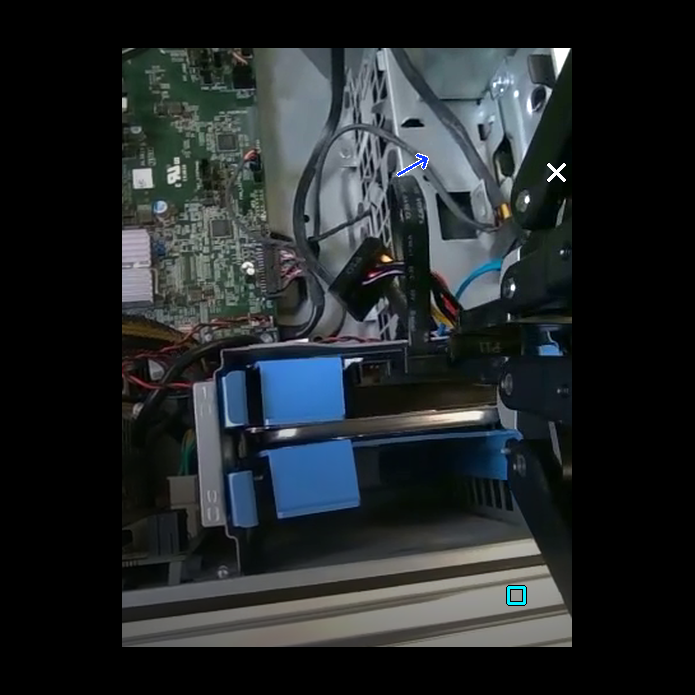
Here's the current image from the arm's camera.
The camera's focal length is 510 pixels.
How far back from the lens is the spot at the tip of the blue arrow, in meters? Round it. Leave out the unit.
0.25
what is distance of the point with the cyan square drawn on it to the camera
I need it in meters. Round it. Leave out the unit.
0.29
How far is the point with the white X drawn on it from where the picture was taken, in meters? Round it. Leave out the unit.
0.10
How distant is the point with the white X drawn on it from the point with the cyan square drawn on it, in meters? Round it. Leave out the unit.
0.27
